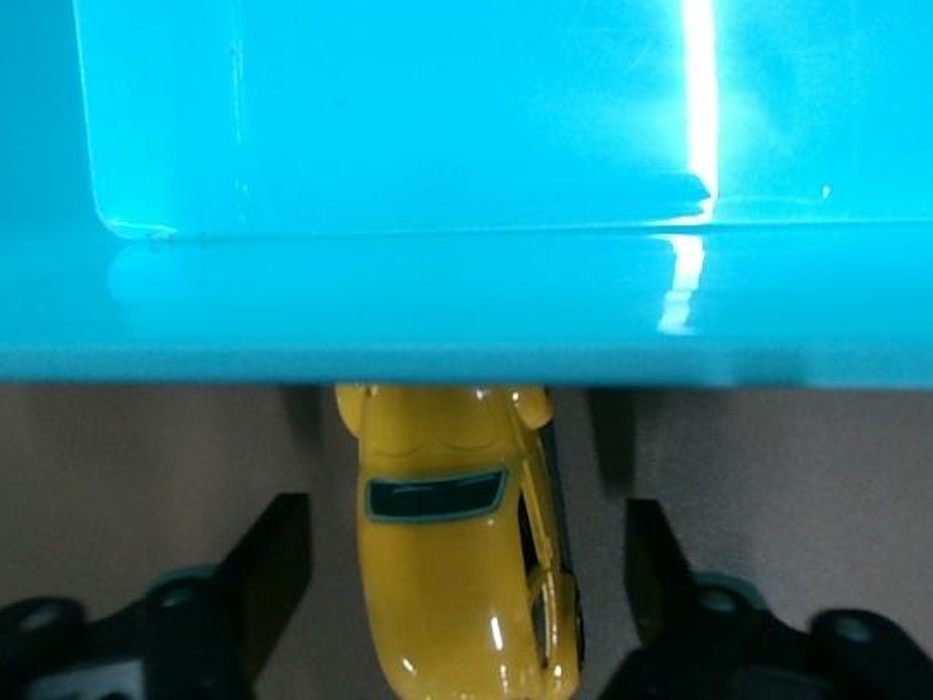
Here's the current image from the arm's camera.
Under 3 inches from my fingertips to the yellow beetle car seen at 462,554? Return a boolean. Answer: True
